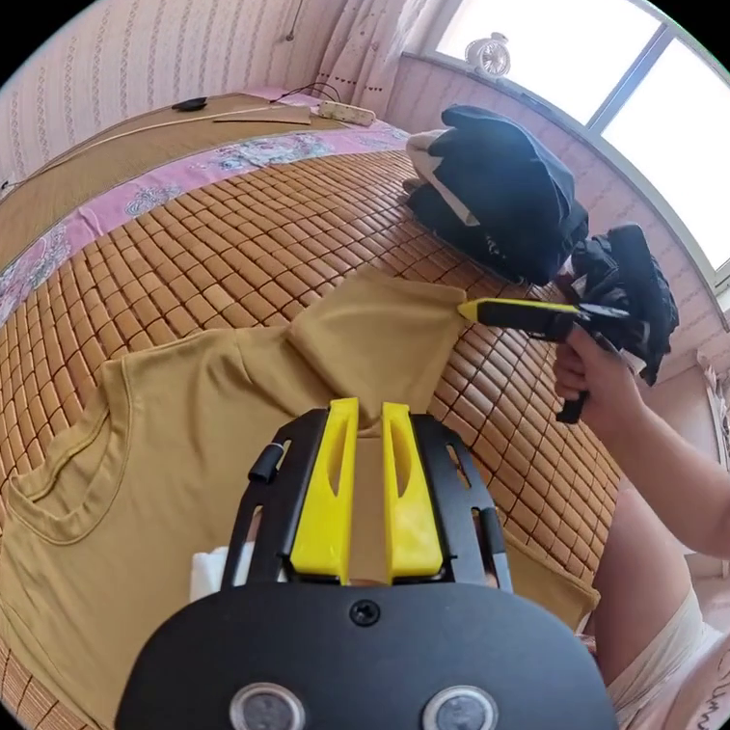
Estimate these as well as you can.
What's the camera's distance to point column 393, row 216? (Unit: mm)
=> 437
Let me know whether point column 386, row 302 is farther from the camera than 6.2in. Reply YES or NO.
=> YES
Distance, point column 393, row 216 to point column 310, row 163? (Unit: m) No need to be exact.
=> 0.24
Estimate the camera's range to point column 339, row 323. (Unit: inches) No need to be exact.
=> 11
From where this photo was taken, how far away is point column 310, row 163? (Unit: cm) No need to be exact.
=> 48
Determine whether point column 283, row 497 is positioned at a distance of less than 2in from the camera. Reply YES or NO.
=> NO
